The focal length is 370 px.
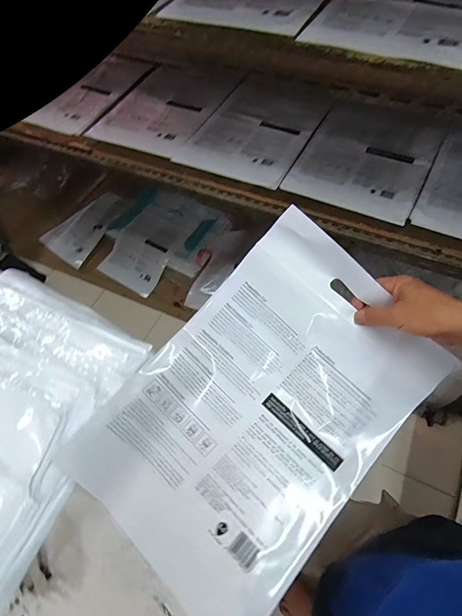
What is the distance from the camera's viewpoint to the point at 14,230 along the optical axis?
1884 millimetres

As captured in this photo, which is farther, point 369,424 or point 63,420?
point 369,424

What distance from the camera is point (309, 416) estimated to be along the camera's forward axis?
1.568 feet

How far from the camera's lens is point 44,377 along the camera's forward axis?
1.550ft

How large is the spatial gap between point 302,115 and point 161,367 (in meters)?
0.911

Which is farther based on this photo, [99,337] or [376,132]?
[376,132]

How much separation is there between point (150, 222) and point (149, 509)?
150.8cm

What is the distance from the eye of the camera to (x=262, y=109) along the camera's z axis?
1.099 meters

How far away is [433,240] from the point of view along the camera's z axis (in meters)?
0.808

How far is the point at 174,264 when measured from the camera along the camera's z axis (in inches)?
64.65

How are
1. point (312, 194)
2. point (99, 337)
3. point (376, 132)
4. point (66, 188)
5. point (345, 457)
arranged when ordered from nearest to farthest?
point (345, 457) < point (99, 337) < point (312, 194) < point (376, 132) < point (66, 188)

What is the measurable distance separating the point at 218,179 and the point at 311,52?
14.37 inches

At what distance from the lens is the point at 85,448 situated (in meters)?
0.431

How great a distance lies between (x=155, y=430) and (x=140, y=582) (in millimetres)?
158

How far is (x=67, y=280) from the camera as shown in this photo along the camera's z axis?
1.644 m

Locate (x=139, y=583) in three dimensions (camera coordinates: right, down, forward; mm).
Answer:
(-99, 299, 396)

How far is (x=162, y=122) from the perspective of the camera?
3.677ft

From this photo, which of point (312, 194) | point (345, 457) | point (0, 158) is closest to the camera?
point (345, 457)

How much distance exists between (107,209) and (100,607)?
6.157ft

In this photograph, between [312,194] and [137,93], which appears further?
[137,93]

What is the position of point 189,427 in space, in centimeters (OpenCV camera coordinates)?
(-5.5, 15.6, 47.7)

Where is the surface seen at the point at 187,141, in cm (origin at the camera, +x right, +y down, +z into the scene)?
(-13.0, -49.4, 108.4)

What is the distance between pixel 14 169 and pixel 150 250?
0.806 metres
